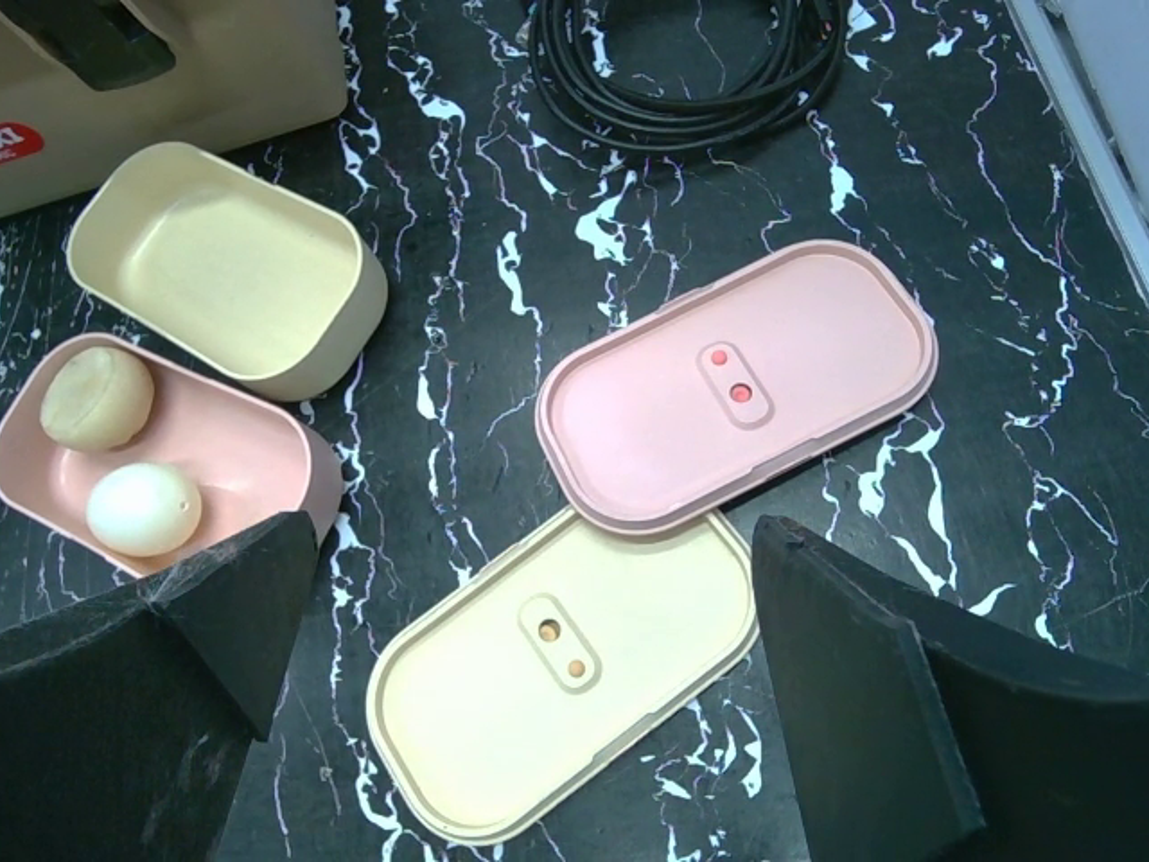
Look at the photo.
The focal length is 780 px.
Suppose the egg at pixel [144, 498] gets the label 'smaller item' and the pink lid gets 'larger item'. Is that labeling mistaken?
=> no
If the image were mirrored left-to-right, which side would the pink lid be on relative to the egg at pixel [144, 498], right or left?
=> left
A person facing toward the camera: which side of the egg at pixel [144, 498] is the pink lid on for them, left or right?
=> left
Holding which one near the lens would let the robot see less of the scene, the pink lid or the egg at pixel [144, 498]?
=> the pink lid
